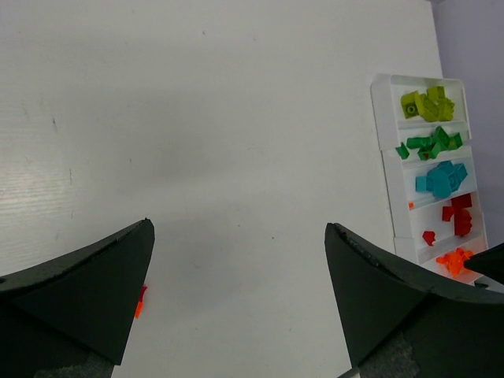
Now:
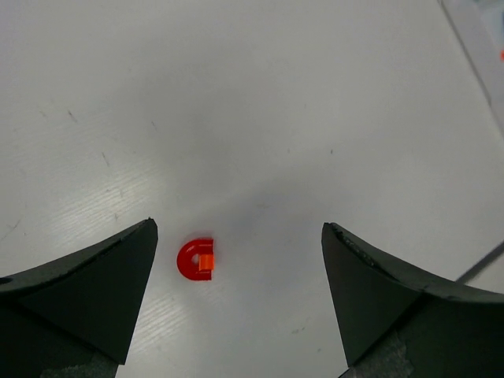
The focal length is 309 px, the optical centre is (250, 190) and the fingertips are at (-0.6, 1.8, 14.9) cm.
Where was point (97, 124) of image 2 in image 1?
[76, 140]
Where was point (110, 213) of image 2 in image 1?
[52, 231]
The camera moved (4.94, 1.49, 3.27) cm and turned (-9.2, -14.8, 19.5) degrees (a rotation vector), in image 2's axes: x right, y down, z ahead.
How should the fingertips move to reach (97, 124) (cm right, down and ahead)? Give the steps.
In image 1: (76, 140)
Lens distortion: small
With the camera's turn undone = (76, 140) rotated by (9.2, 14.8, -19.5) degrees = (152, 140)
Parallax in x = 152 - 97 = 55 px
Pixels from centre = 152 - 250 = -98 px
Depth = (focal length · move right - pixels from centre · move ahead) / parallax = (309 · 4.94 - (-98) · 3.27) / 55 = (1526.46 - (-320.46)) / 55 = 1846.92 / 55 = 33.6 cm
Right of the camera ≈ -16.9 cm
Down from the camera ≈ -7.4 cm
Offset = (right, down, depth) - fingertips = (-16.9, -7.4, 33.6) - (-0.6, 1.8, 14.9) = (-16.3, -9.2, 18.7) cm
Between the fingers? no
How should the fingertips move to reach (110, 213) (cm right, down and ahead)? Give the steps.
In image 1: (52, 231)
Lens distortion: small
With the camera's turn undone = (52, 231) rotated by (9.2, 14.8, -19.5) degrees = (165, 223)
Parallax in x = 165 - 110 = 55 px
Pixels from centre = 165 - 250 = -85 px
Depth = (focal length · move right - pixels from centre · move ahead) / parallax = (309 · 4.94 - (-85) · 3.27) / 55 = (1526.46 - (-277.95)) / 55 = 1804.41 / 55 = 32.8 cm
Right of the camera = (x - centre x) · depth / focal length = (110 - 250) · 32.8 / 309 = -14.9 cm
Down from the camera = (y - centre y) · depth / focal length = (213 - 190) · 32.8 / 309 = 2.4 cm
Offset = (right, down, depth) - fingertips = (-14.9, 2.4, 32.8) - (-0.6, 1.8, 14.9) = (-14.3, 0.6, 17.9) cm
Between the fingers? no
